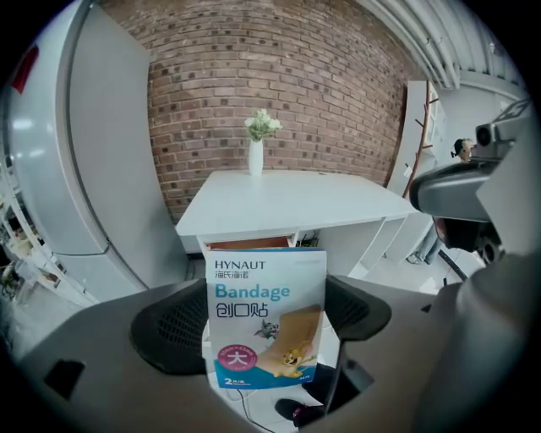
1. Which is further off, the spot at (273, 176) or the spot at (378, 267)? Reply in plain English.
The more distant is the spot at (378, 267).
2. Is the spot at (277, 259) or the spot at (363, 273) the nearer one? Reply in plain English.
The spot at (277, 259), I think.
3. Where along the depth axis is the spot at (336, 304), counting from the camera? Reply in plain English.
It's 7.4cm away.
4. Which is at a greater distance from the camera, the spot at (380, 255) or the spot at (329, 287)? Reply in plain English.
The spot at (380, 255) sits farther back.
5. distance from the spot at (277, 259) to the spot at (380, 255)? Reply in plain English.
My estimate is 111.3cm.
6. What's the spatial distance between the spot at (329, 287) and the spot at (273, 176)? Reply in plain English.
Best guess: 67.8cm.
